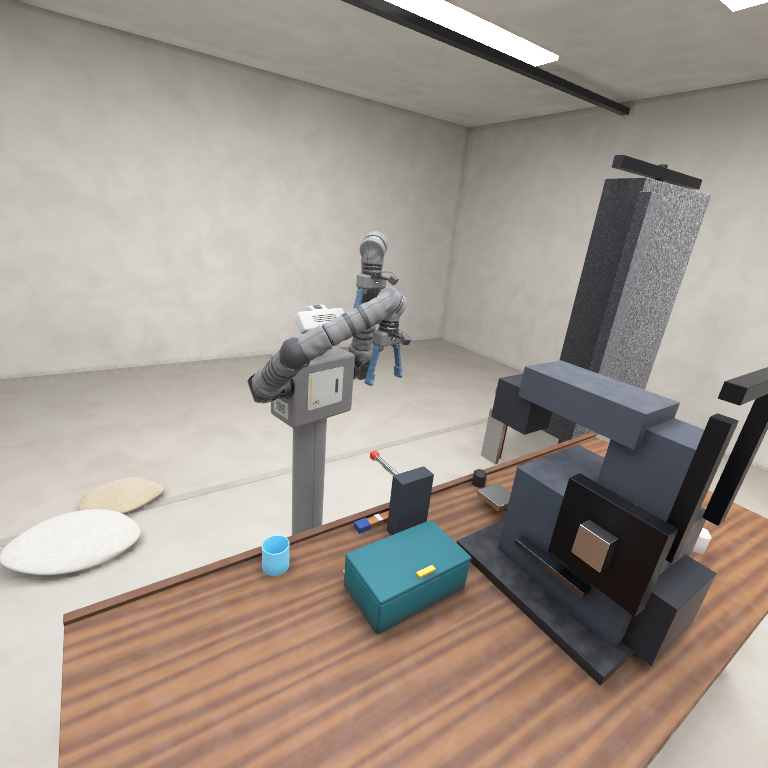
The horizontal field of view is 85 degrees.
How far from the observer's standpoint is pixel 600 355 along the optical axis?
2.46m

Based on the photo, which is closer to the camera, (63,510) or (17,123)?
(63,510)

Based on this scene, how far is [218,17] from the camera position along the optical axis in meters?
3.38

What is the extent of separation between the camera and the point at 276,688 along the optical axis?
1.00m

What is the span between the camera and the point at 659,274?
2.68m

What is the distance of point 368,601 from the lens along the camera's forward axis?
115.8 cm

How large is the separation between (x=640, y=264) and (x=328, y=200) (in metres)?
4.17

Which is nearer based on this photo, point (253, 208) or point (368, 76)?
point (368, 76)

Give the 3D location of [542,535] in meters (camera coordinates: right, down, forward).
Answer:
(0.489, 0.467, 1.288)

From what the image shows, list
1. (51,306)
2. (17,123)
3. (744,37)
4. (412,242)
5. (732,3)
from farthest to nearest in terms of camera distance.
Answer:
(412,242)
(51,306)
(17,123)
(744,37)
(732,3)

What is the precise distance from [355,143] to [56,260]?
365.3 centimetres

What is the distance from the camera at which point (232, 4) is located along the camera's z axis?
3.14 meters

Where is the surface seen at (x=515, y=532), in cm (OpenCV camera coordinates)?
(43.4, 49.0, 137.8)

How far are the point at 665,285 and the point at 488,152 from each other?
422.7 centimetres

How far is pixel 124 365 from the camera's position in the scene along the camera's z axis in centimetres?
481.2

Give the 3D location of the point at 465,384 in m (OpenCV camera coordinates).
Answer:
(1.038, 0.006, 5.320)

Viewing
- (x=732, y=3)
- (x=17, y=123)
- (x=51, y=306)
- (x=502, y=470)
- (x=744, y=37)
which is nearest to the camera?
(x=502, y=470)

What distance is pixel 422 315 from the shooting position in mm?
7007

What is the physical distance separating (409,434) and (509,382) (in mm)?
2473

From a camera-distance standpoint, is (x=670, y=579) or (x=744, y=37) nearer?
(x=670, y=579)

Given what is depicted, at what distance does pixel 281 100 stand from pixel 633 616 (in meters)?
5.60

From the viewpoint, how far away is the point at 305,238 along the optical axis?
5.46m

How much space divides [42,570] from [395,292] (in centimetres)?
227.0
